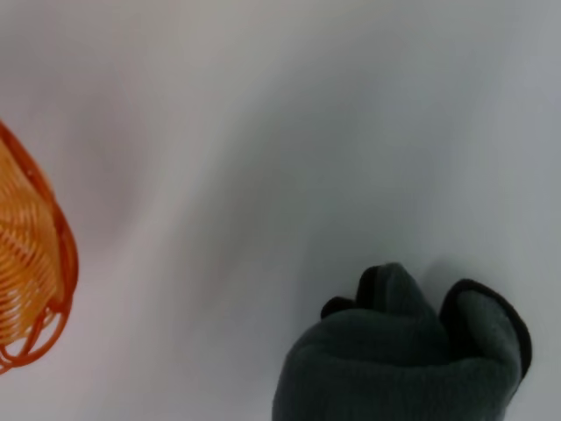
Prompt: What's the depth to the spot at pixel <119, 260>? Give it in cm. Answer in JSON.
Response: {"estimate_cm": 28.2}

Prompt: How far back from the lens is the spot at pixel <19, 60>? Give it in cm. Answer in JSON.
Response: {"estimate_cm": 28.8}

Prompt: Estimate the distance between the camera and the spot at pixel <408, 74>. Give it in cm. Answer in JSON.
Response: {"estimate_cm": 27.6}

Prompt: How far away does the spot at pixel <325, 239> sit from the point where this was shot? Give it in cm. Answer in JSON.
Response: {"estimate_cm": 27.6}

Prompt: Say how far the spot at pixel <119, 260> is from the spot at pixel <76, 224>. Give it in cm. Answer in JSON.
Response: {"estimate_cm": 3.0}

